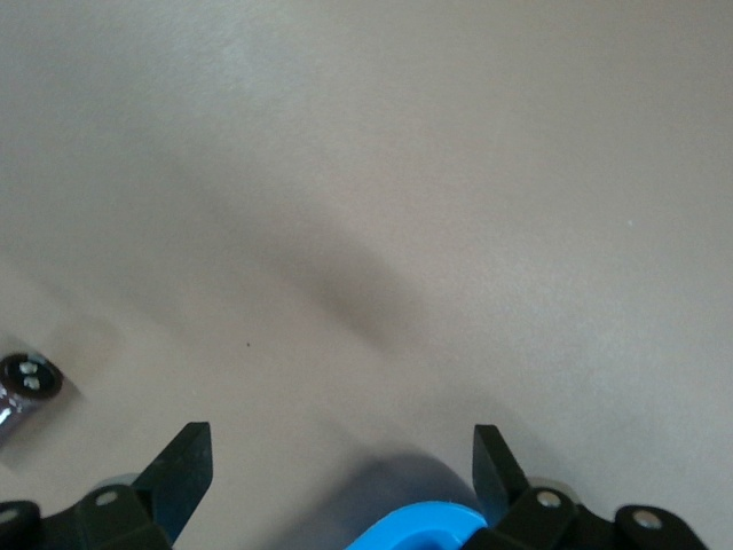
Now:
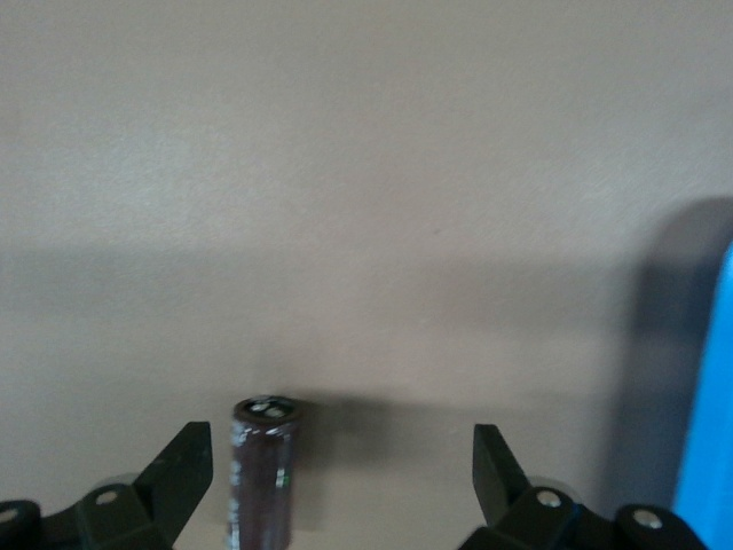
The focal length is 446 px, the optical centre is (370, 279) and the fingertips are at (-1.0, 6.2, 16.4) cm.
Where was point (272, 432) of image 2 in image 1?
[13, 400]
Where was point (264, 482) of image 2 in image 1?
out of view
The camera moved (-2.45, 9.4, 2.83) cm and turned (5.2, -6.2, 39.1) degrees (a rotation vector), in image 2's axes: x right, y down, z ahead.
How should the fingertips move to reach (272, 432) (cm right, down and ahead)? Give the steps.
Same point in image 1: (13, 400)
Lens distortion: small
Corrected for the turn = (13, 400) rotated by (-5.2, 6.2, -39.1) degrees = (230, 615)
Disparity in y = 615 - 432 = 183 px
Pixels from centre = 615 - 279 = 336 px
Depth = (focal length × move down - pixels from centre × move ahead) / disparity = (446 × 9.4 - 336 × 2.83) / 183 = (4192.4 - 950.88) / 183 = 3241.52 / 183 = 17.7 cm
Right of the camera = (x - centre x) × depth / focal length = (272 - 370) × 17.7 / 446 = -3.9 cm
Down from the camera = (y - centre y) × depth / focal length = (432 - 279) × 17.7 / 446 = 6.1 cm
From the fingertips = (right, down, depth) - fingertips = (-3.9, 6.1, 17.7) - (-1.0, 6.2, 16.4) = (-2.9, -0.1, 1.3) cm
Is that point where the fingertips would close? maybe
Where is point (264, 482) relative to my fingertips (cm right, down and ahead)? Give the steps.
Same point in image 1: out of view, so can't triangulate
Depth ≈ 18.0 cm
Right of the camera = (x - centre x) × depth / focal length = (264 - 370) × 18.0 / 446 = -4.3 cm
Down from the camera = (y - centre y) × depth / focal length = (482 - 279) × 18.0 / 446 = 8.2 cm
From the fingertips = (right, down, depth) - fingertips = (-4.3, 8.2, 18.0) - (-1.0, 6.2, 16.4) = (-3.3, 2.0, 1.6) cm
Is that point where the fingertips would close? no
